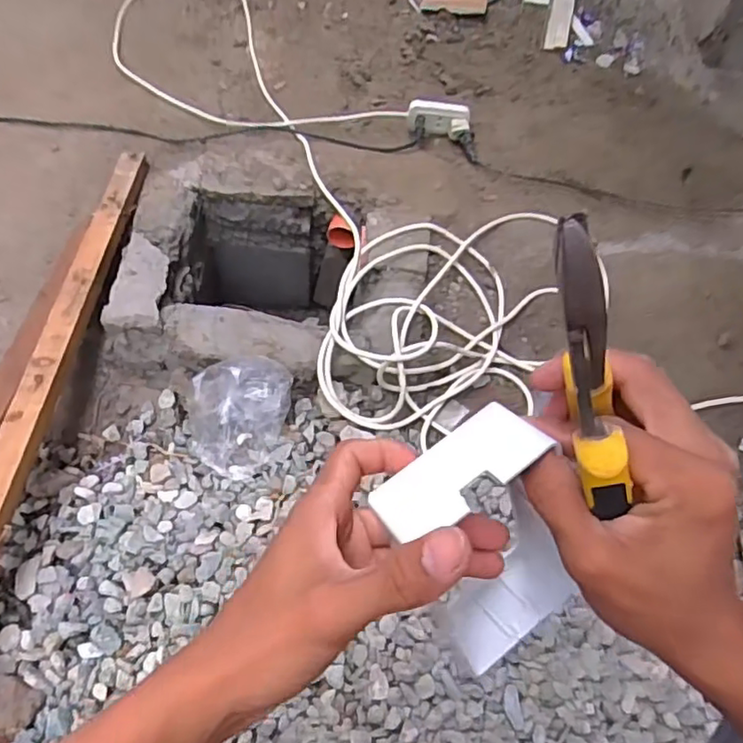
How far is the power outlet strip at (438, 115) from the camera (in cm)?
119.8
